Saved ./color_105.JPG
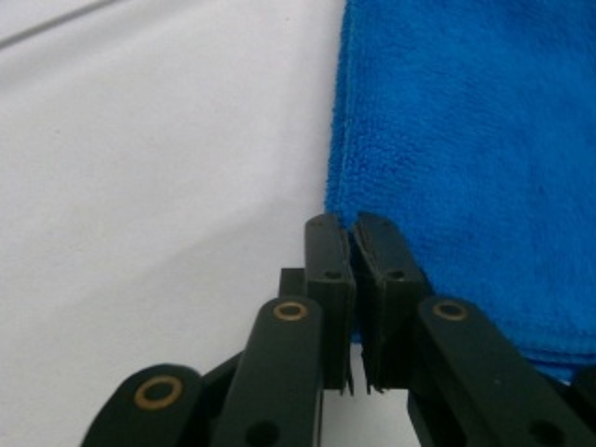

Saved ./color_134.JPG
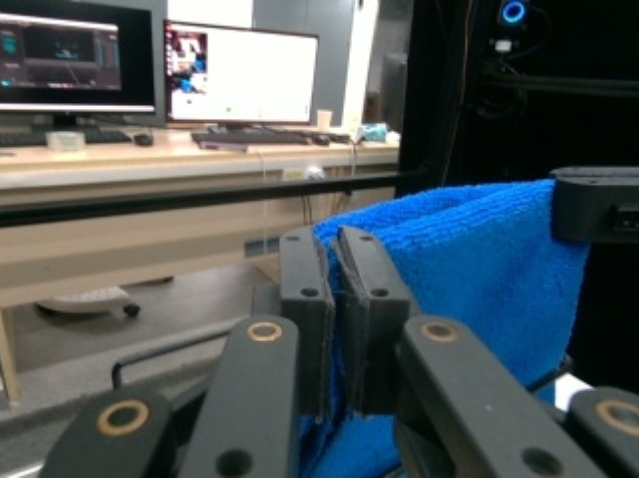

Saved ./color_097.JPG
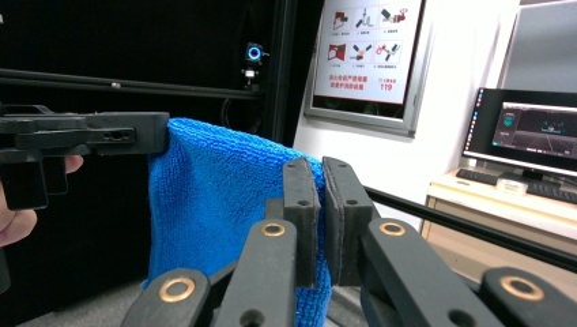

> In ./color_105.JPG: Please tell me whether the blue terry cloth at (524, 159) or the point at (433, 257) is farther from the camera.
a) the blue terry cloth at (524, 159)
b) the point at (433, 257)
a)
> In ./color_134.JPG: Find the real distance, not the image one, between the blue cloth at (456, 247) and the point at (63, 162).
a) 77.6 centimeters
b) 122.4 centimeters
b)
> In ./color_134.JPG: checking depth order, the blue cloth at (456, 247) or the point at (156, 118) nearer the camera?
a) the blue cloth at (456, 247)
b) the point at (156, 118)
a)
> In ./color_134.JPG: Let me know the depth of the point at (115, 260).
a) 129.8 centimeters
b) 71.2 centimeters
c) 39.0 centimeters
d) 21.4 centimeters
a)
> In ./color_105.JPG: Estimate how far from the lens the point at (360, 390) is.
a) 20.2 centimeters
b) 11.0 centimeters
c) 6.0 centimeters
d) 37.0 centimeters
b)
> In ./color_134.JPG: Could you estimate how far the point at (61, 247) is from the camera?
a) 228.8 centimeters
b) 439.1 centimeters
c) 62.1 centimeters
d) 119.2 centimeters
d)
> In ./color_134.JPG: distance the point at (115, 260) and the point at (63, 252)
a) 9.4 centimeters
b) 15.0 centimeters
b)
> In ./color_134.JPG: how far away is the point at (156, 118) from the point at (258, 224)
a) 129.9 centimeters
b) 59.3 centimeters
b)
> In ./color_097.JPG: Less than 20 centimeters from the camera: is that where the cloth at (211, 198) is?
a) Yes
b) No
a)
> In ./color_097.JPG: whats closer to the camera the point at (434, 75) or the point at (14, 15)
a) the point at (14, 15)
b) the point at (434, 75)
a)
